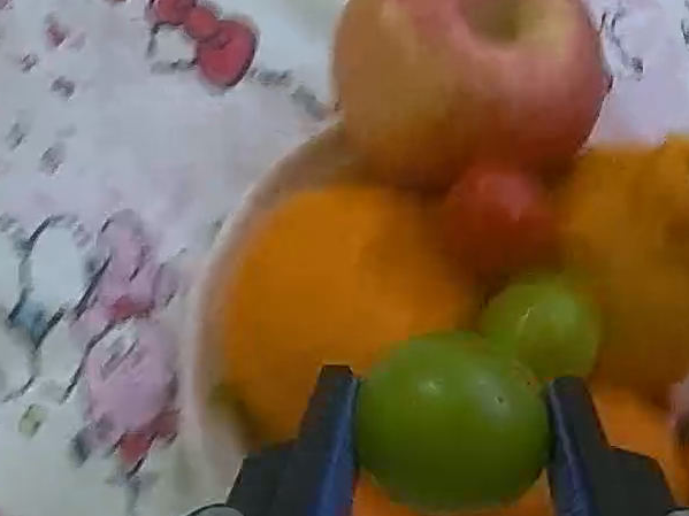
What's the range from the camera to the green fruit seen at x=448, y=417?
107 mm
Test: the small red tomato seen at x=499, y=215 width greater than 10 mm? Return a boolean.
true
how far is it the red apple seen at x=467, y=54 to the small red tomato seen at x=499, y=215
43 mm
